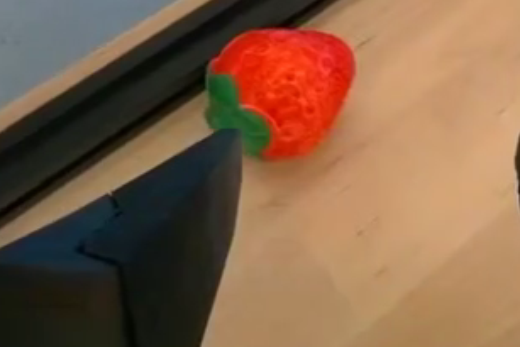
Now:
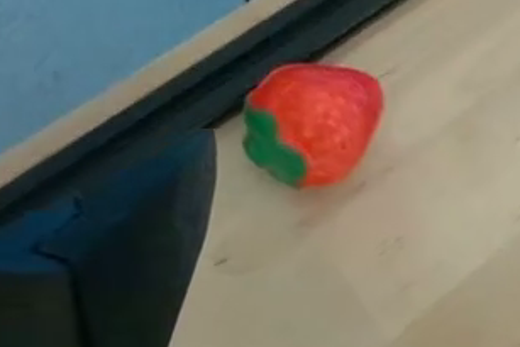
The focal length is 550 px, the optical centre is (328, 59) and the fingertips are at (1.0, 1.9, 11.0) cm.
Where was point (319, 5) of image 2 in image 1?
out of view
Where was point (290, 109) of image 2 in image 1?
[252, 71]
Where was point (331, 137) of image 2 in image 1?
[296, 101]
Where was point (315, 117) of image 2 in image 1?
[279, 79]
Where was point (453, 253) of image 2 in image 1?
[432, 234]
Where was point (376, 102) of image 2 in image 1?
[347, 66]
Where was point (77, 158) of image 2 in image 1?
[33, 130]
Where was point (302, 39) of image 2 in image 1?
[271, 6]
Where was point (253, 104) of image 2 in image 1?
[215, 68]
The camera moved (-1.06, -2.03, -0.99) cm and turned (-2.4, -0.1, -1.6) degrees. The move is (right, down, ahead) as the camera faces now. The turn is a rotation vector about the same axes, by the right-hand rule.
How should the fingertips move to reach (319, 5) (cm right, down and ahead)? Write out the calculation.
Same point in image 1: out of view, so can't triangulate
Estimated depth ≈ 21.9 cm
Right of the camera = (x - centre x) · depth / focal length = (319 - 328) · 21.9 / 550 = -0.4 cm
Down from the camera = (y - centre y) · depth / focal length = (5 - 59) · 21.9 / 550 = -2.2 cm
Offset = (right, down, depth) - fingertips = (-0.4, -2.2, 21.9) - (1.0, 1.9, 11.0) = (-1.4, -4.1, 10.9) cm
Would closing now pinch that exact spot? no
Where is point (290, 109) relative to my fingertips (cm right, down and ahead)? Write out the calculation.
Same point in image 1: (252, 71)
Lens distortion: small
Without the rotation = (252, 71) rotated by (2.4, 0.1, 1.6) degrees = (253, 46)
Shift in y = 46 - 109 = -63 px
Pixels from centre = 46 - 59 = -13 px
Depth = (focal length · move down - pixels from centre · move ahead) / shift = (550 · (-2.03) - (-13) · (-0.99)) / (-63) = (-1116.5 - 12.87) / (-63) = -1129.37 / (-63) = 17.9 cm
Right of the camera = (x - centre x) · depth / focal length = (290 - 328) · 17.9 / 550 = -1.2 cm
Down from the camera = (y - centre y) · depth / focal length = (109 - 59) · 17.9 / 550 = 1.6 cm
Offset = (right, down, depth) - fingertips = (-1.2, 1.6, 17.9) - (1.0, 1.9, 11.0) = (-2.2, -0.3, 6.9) cm
Would closing now pinch that exact spot? no
